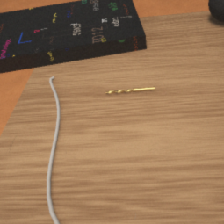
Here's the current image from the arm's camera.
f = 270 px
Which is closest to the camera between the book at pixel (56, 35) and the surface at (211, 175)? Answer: the surface at (211, 175)
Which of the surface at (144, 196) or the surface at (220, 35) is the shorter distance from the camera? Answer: the surface at (144, 196)
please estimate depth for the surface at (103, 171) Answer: 22.6 centimeters
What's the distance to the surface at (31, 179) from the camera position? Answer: 23.3 centimeters
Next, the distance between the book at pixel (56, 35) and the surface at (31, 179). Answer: 22.6 centimeters
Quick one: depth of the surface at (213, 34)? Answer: 36.7 centimeters
